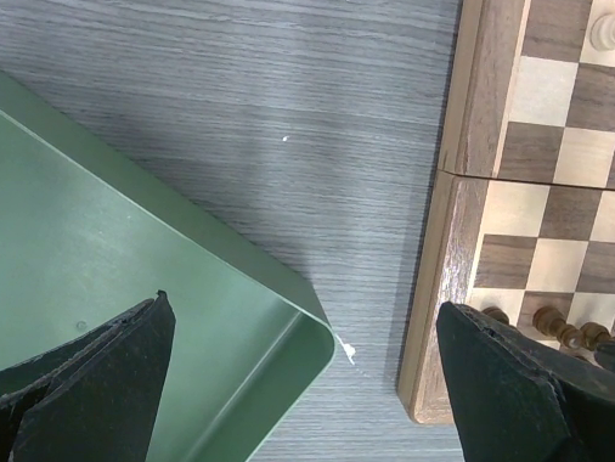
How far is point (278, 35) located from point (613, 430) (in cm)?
21.4

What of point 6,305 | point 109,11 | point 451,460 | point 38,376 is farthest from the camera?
point 451,460

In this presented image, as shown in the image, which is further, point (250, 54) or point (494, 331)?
point (250, 54)

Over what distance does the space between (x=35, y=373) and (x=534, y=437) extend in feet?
0.302

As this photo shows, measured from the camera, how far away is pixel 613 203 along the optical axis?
24.6 cm

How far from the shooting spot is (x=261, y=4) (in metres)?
0.227

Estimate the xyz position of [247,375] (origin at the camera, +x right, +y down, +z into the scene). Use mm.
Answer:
(-35, 83, 273)

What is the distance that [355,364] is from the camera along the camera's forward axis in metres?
0.281

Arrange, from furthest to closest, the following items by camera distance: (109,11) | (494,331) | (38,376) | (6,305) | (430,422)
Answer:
(430,422) → (6,305) → (109,11) → (494,331) → (38,376)

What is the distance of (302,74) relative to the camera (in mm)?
237

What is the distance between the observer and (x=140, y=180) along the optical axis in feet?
0.700

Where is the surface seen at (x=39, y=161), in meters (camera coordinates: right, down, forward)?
(-0.129, -0.033, 0.232)

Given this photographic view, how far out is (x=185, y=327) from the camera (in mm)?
262

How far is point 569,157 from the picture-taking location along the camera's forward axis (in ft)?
0.776

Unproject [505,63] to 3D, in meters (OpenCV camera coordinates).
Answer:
(0.092, -0.077, 0.222)

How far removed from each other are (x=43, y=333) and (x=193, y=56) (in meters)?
0.164

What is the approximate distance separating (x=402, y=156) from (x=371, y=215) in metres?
0.036

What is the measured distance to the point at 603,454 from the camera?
0.212 feet

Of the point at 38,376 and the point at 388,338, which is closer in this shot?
the point at 38,376

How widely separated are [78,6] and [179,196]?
0.094 meters

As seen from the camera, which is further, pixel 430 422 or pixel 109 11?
pixel 430 422

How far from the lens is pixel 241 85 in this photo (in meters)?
0.235

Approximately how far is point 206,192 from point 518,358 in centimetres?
18.4
